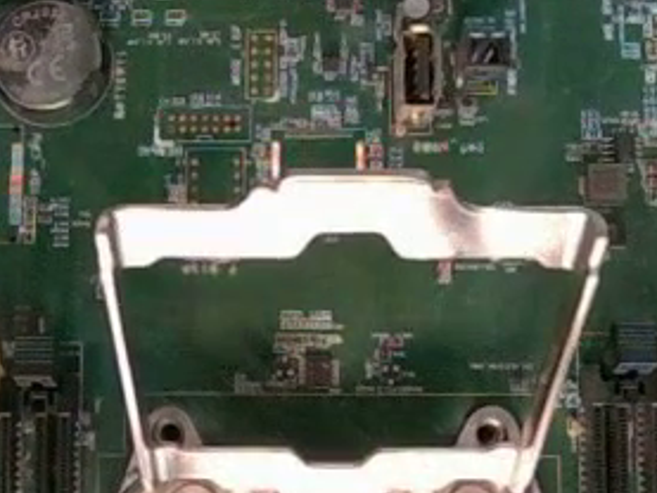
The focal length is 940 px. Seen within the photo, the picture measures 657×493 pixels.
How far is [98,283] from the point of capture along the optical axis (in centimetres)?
16.4

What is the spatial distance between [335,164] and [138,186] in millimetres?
35

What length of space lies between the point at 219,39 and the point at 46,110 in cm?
3.4

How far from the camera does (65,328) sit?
16.3cm

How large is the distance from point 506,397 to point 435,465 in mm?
20

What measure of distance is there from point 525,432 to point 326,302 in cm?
4.1

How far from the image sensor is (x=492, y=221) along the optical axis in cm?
11.5

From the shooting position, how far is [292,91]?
17.2cm

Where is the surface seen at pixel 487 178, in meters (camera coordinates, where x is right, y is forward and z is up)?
(0.028, 0.170, 0.012)

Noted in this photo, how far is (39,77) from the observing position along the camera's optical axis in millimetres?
163

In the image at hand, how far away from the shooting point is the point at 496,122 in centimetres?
17.2

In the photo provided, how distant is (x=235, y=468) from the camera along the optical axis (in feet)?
0.493

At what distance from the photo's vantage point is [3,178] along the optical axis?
0.547 feet

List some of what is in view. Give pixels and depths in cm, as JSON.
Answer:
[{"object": "cpu cover", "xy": [349, 216], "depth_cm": 11.4}]

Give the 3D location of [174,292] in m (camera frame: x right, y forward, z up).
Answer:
(-0.027, 0.165, -0.008)
